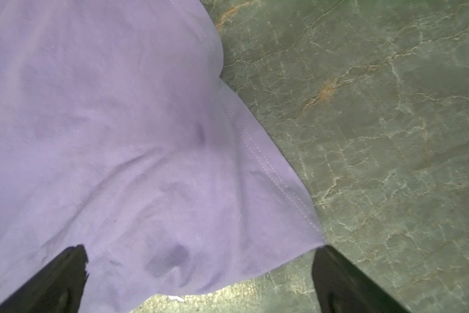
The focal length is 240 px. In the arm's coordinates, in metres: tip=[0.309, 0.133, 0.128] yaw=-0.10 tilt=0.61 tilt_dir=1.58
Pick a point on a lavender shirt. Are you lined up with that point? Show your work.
Lavender shirt: pixel (57, 125)
Spot straight below the gripper: (211, 203)
Error right in the picture ≈ -0.141 m
Error up in the picture ≈ 0.063 m
Picture right, in the arm's axes = (cos(yaw), sin(yaw)) = (cos(-0.10), sin(-0.10)) = (0.995, -0.100)
Picture up, in the arm's axes = (-sin(yaw), cos(yaw)) = (0.100, 0.995)
Move = error right * picture right + error up * picture up = -0.141 * (0.995, -0.100) + 0.063 * (0.100, 0.995) = (-0.134, 0.077) m
Target = tip + move = (0.309, 0.133) + (-0.134, 0.077) = (0.175, 0.210) m
Length of the move = sqrt((-0.134)^2 + 0.077^2) = 0.155 m
Lined up (within 0.02 m)? 0.155 >= 0.02, so no
